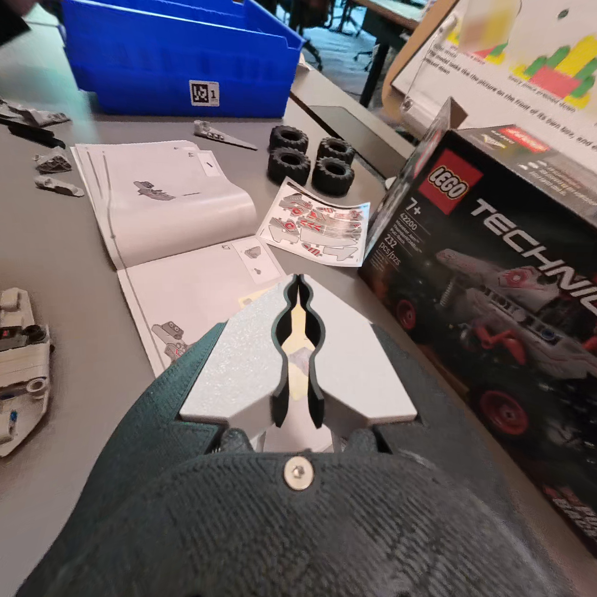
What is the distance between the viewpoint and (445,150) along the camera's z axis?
0.522 feet

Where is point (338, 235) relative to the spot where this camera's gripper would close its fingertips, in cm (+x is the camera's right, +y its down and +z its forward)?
(4.7, -5.9, 13.8)

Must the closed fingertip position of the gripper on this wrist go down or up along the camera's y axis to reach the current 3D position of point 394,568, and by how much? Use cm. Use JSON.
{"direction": "down", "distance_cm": 5.6}

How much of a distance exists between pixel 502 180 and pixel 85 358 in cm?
27.8

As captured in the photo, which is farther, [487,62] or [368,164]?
[368,164]

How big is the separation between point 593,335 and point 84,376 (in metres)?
0.293

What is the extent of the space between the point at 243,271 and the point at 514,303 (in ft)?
0.654

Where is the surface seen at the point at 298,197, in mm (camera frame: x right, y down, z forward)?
(1, -127, 316)

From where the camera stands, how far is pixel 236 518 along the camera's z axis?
0.044 meters

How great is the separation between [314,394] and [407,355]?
0.111 ft

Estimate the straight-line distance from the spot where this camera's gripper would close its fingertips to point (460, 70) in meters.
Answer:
0.299

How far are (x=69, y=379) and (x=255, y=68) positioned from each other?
1.431 feet

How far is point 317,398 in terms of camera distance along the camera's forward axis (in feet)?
0.237

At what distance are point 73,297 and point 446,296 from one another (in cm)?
28.0

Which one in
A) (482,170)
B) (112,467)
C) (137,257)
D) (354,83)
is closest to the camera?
(112,467)

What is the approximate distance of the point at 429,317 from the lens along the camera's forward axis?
209 mm

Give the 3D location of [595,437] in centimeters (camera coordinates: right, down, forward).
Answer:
(17.0, 8.0, 14.3)

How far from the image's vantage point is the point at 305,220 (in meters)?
0.298

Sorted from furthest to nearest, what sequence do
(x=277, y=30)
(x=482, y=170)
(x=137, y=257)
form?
(x=277, y=30)
(x=137, y=257)
(x=482, y=170)

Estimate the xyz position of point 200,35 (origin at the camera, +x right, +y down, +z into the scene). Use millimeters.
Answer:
(-118, -317, 302)

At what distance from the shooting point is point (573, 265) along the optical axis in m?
0.128

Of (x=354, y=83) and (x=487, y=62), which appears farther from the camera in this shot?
(x=354, y=83)

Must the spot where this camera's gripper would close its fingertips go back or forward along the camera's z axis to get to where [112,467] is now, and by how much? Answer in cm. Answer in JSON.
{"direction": "back", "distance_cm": 9.9}

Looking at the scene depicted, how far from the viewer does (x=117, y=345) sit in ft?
0.571

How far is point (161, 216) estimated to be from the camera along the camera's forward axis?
218 millimetres

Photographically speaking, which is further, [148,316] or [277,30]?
[277,30]

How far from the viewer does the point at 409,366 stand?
7.8 cm
